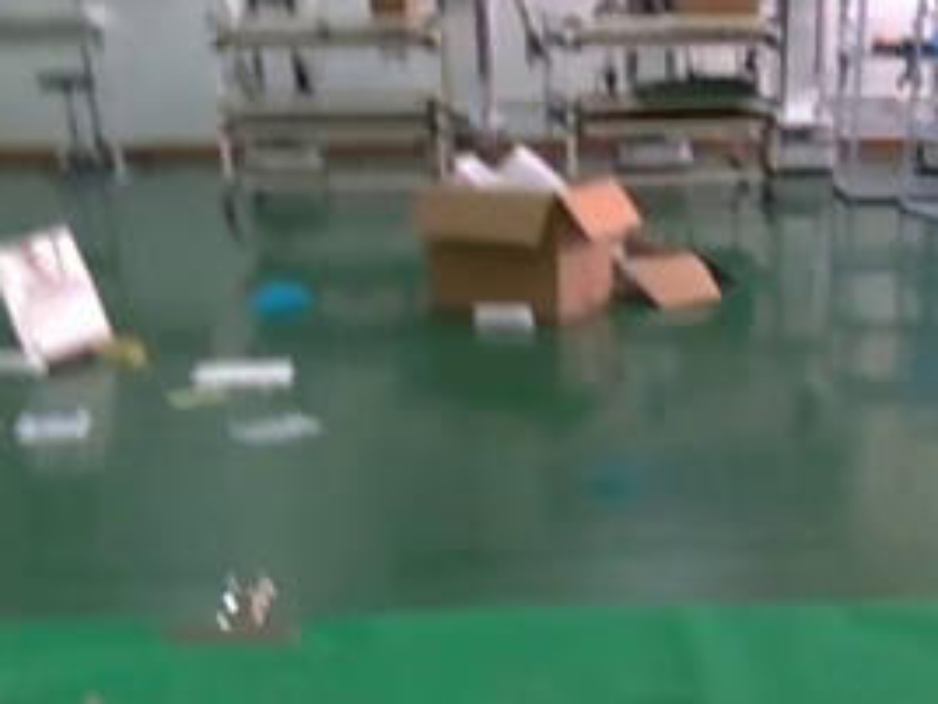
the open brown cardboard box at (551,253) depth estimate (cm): 417
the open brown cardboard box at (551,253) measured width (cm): 34
